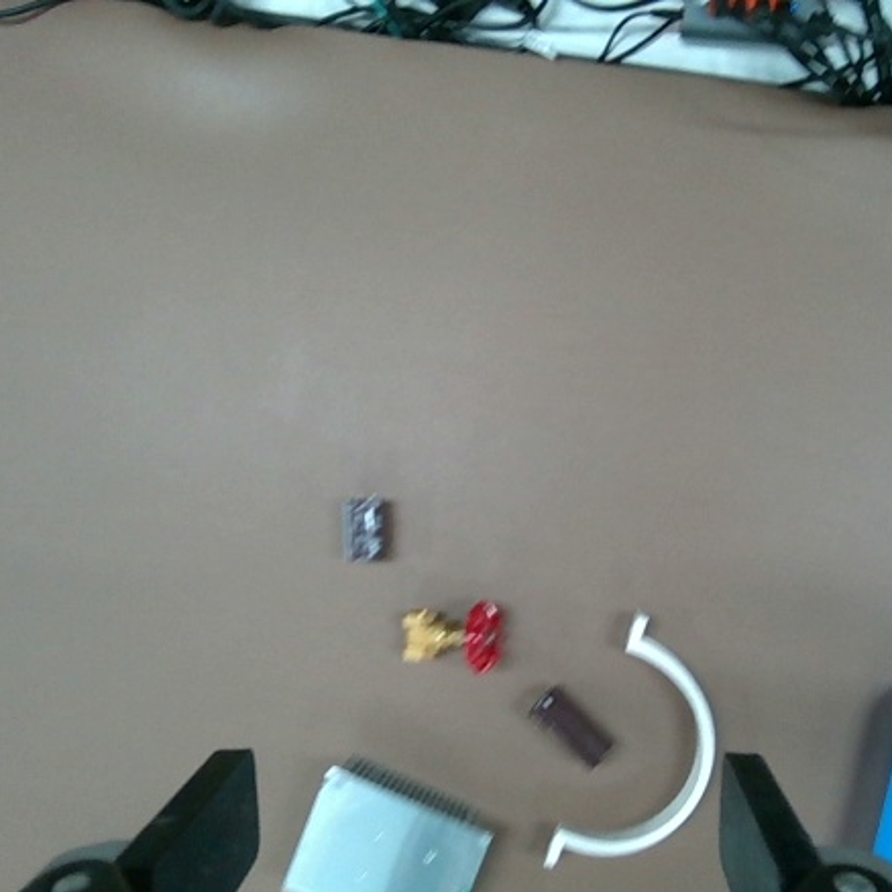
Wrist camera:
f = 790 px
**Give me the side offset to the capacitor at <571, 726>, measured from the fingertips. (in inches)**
right: 1.3 inches

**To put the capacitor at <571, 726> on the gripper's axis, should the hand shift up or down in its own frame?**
down

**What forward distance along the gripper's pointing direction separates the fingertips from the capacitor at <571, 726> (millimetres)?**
406 millimetres

